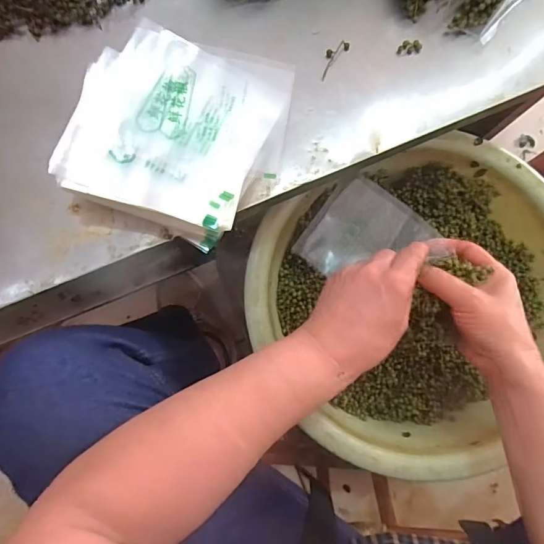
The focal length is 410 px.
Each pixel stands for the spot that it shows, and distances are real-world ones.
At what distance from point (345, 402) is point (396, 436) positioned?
0.068m

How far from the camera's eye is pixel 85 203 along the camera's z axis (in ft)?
1.253

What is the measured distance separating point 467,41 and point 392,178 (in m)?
0.166

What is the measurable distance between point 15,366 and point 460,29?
1.613 feet

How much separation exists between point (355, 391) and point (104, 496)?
1.090 feet

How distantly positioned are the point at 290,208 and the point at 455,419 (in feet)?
1.083

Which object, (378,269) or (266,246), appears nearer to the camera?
(378,269)

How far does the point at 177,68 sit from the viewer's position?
350mm

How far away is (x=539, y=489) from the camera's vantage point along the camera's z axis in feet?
1.052

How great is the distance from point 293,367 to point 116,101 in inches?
10.19

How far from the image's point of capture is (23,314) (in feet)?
1.970

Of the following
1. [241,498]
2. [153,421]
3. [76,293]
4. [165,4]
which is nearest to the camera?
[153,421]

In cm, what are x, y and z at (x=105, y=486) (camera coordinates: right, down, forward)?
(-10.6, 13.6, 26.3)

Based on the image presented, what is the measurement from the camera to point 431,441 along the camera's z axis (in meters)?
0.476

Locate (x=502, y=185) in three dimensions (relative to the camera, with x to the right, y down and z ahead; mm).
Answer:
(276, -104, 496)

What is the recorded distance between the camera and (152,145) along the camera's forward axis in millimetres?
344

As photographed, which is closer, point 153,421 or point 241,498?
point 153,421

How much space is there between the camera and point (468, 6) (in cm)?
39.6

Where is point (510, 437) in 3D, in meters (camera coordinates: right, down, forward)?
(0.196, 0.137, 0.341)

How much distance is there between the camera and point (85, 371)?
1.083ft

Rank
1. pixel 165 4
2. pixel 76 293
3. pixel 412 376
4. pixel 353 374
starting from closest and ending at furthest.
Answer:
pixel 353 374 < pixel 165 4 < pixel 412 376 < pixel 76 293

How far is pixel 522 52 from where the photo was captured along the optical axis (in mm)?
403

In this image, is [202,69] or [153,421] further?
[202,69]
